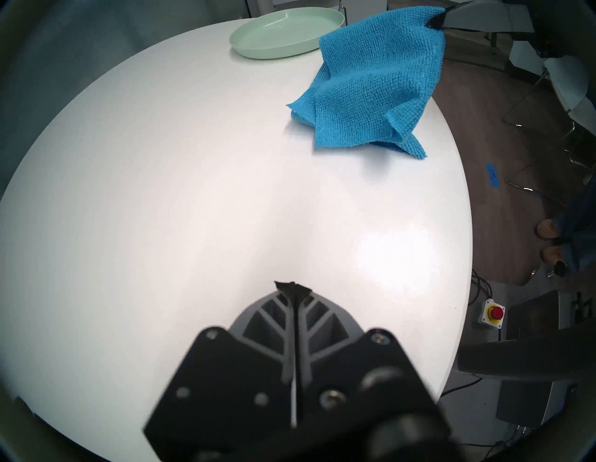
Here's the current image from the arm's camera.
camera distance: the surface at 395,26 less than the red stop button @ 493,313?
Yes
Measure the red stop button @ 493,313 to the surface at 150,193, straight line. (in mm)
889 mm
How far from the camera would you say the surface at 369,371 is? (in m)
0.061 m
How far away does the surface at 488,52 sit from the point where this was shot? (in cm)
150.2 cm
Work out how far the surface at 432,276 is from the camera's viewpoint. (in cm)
13.6 cm
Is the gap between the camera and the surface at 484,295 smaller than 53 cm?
No
